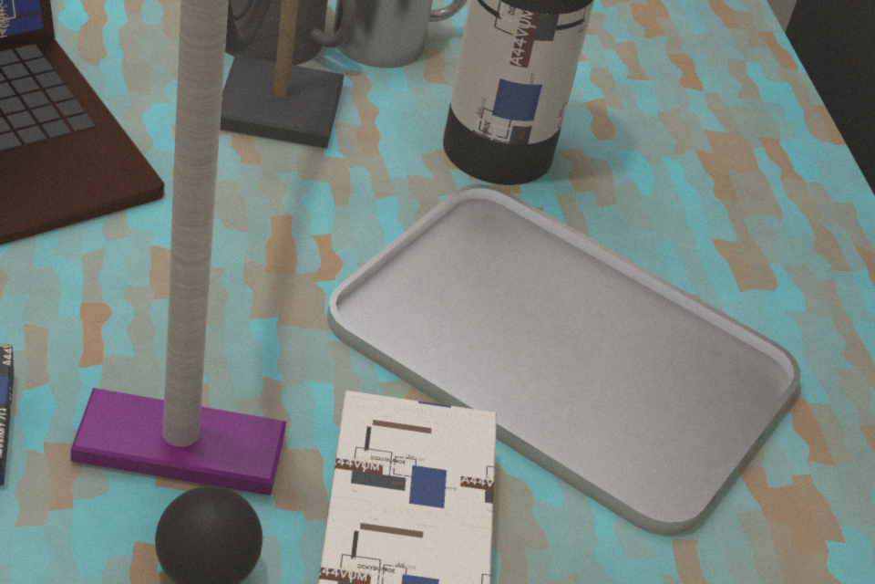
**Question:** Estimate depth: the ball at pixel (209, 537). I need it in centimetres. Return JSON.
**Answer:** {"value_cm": 81.3}

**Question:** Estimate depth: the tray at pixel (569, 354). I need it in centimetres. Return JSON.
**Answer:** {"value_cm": 103.1}

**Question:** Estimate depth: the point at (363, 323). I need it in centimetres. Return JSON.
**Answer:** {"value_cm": 102.2}

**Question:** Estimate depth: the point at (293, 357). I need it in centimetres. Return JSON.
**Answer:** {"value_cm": 99.4}

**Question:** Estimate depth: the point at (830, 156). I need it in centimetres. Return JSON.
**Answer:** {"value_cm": 125.1}

